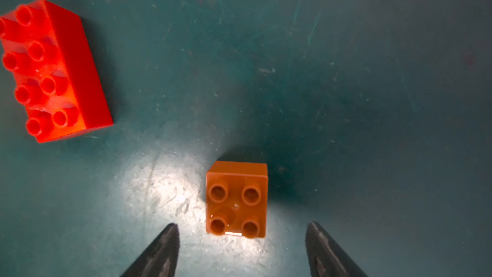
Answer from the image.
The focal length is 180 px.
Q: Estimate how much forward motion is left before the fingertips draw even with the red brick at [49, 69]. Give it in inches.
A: 1.6 in.
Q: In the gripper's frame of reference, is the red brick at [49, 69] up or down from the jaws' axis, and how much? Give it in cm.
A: Up 7.2 cm.
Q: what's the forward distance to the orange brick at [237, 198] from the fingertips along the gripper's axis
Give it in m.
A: 0.007 m.
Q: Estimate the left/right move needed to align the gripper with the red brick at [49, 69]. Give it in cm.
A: Left 10.3 cm.
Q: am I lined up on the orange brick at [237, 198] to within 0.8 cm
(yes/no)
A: No.
